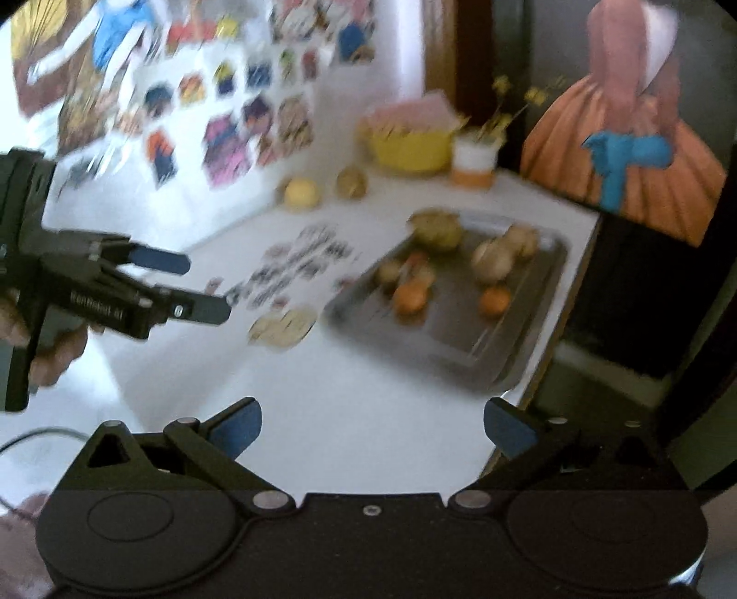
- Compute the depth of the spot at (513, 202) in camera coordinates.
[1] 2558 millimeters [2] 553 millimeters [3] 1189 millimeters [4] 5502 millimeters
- 2
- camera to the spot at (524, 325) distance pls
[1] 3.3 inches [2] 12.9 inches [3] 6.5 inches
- 2
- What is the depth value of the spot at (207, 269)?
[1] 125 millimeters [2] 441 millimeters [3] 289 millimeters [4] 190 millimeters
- 2
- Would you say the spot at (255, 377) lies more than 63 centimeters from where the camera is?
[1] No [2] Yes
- 1
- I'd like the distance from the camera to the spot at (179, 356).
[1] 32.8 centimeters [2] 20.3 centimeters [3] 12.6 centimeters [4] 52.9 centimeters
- 1
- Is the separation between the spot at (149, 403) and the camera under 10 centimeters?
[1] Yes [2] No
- 2
